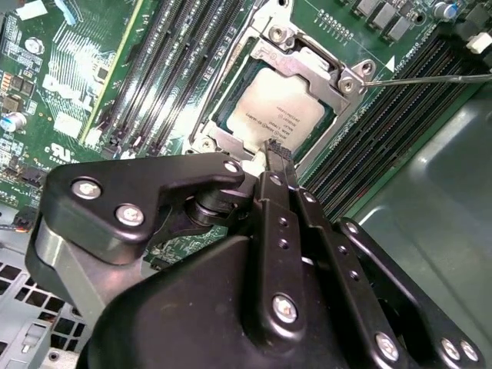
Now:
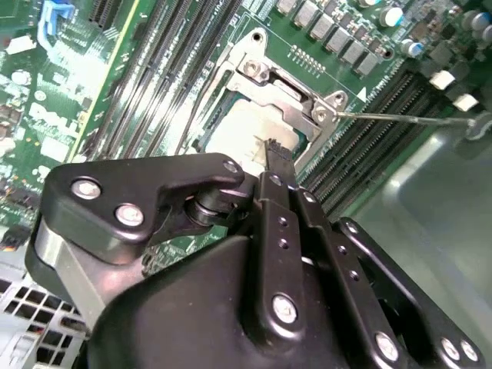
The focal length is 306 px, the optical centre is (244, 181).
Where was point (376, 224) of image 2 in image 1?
[403, 202]
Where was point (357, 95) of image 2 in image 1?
[386, 65]
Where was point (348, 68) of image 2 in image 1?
[377, 35]
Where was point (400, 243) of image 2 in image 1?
[431, 219]
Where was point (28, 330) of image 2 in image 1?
[39, 318]
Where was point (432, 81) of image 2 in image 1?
[469, 44]
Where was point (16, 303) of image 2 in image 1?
[26, 290]
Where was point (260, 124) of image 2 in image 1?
[284, 95]
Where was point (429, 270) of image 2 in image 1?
[467, 245]
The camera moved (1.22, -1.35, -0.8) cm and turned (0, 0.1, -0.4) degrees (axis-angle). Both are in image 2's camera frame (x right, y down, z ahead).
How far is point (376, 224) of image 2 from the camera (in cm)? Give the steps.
Same point in image 1: (403, 202)
Lens distortion: small
With the camera's turn undone = (403, 202) rotated by (0, -0.1, 0.4) degrees = (402, 203)
Parallax in x = 402 − 376 = 26 px
Pixels from centre = 402 − 244 = 158 px
Depth = (focal length × move right − pixels from centre × move ahead) ÷ parallax = (306 × 1.22 − 158 × (-0.8)) ÷ 26 = (373.32 − (-126.4)) ÷ 26 = 499.72 ÷ 26 = 19.2 cm
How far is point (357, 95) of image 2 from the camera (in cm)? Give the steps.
Same point in image 1: (386, 65)
Lens distortion: small
With the camera's turn undone = (386, 65) rotated by (0, -0.1, 0.4) degrees = (386, 66)
Parallax in x = 386 − 357 = 29 px
Pixels from centre = 386 − 244 = 142 px
Depth = (focal length × move right − pixels from centre × move ahead) ÷ parallax = (306 × 1.22 − 142 × (-0.8)) ÷ 29 = (373.32 − (-113.6)) ÷ 29 = 486.92 ÷ 29 = 16.8 cm
